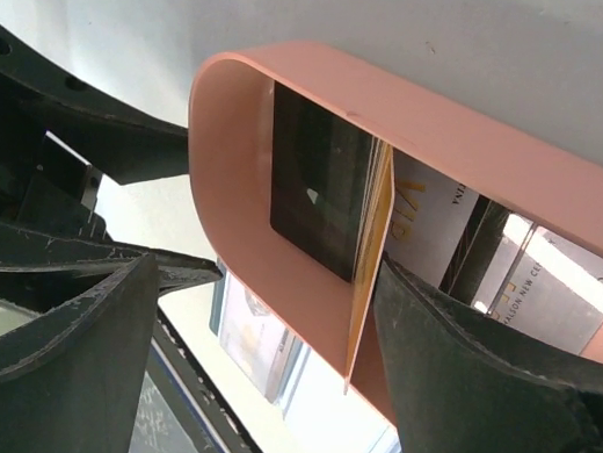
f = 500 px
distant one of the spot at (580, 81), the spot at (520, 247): The spot at (520, 247)
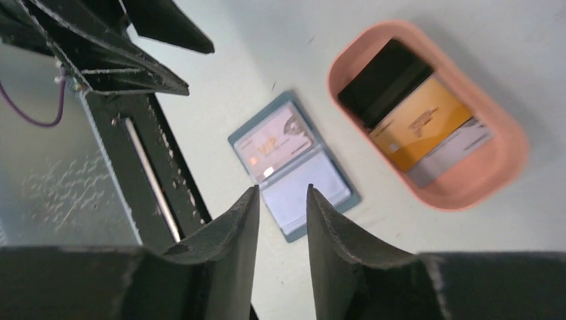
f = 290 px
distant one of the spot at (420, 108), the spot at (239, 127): The spot at (239, 127)
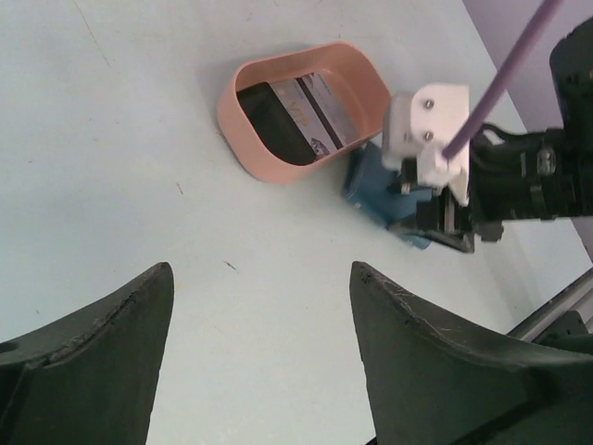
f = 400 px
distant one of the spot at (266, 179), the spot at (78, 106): The spot at (266, 179)
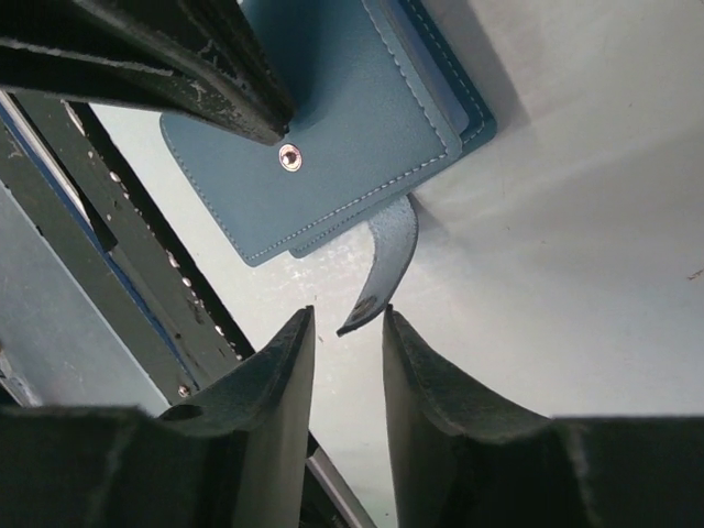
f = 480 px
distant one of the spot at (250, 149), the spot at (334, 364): The spot at (334, 364)
